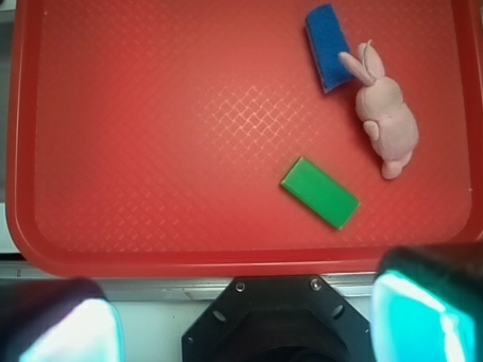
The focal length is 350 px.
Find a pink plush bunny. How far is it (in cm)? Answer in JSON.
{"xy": [385, 120], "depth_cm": 27.2}
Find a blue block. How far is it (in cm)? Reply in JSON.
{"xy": [327, 47], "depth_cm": 29.4}
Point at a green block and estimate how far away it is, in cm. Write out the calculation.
Location: (320, 191)
Edges: (290, 169), (350, 217)
Apparent size = √((350 − 290)² + (217 − 169)²) = 77 px
True size ≈ 6.3 cm
Distance from the camera = focal length × true size ÷ apparent size = 350 × 6.3 ÷ 77 = 28.6 cm
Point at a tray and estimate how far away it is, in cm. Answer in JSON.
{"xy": [161, 130], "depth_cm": 29.5}
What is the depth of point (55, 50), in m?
0.298
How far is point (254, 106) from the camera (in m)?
0.298
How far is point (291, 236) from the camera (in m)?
0.290
